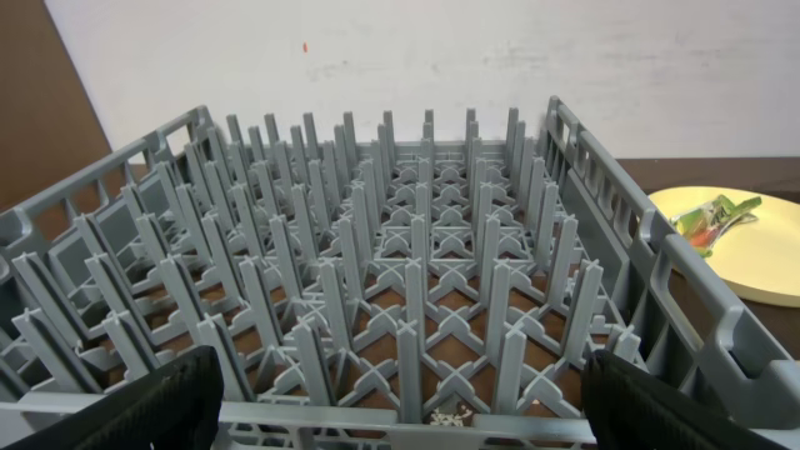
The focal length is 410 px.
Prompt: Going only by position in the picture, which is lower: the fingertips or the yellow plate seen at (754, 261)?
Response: the fingertips

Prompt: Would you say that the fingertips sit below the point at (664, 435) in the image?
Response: no

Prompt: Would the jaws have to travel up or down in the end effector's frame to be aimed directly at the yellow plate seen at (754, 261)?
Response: down

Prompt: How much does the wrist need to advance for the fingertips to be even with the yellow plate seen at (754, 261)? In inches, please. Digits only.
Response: 9.6

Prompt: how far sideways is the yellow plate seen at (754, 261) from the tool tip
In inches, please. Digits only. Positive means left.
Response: -12.6

